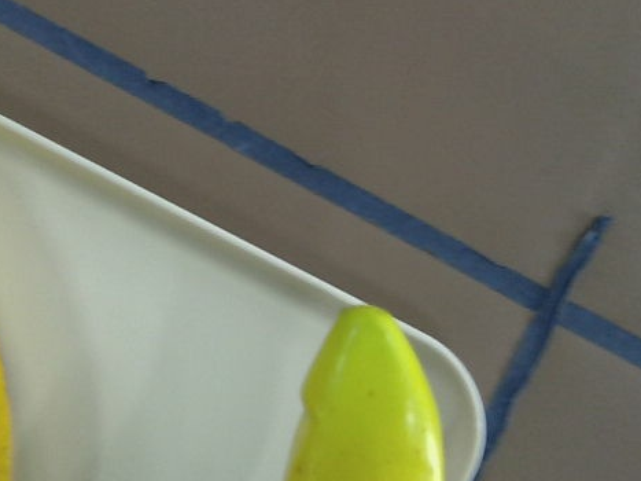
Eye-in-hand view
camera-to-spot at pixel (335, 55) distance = 235 millimetres.
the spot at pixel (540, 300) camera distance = 238 millimetres.
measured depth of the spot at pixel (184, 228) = 228 millimetres.
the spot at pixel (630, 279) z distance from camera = 239 millimetres.
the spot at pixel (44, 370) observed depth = 229 millimetres.
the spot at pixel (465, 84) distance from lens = 237 millimetres.
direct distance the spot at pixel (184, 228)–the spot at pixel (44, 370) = 72 millimetres.
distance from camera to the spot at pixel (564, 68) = 239 millimetres.
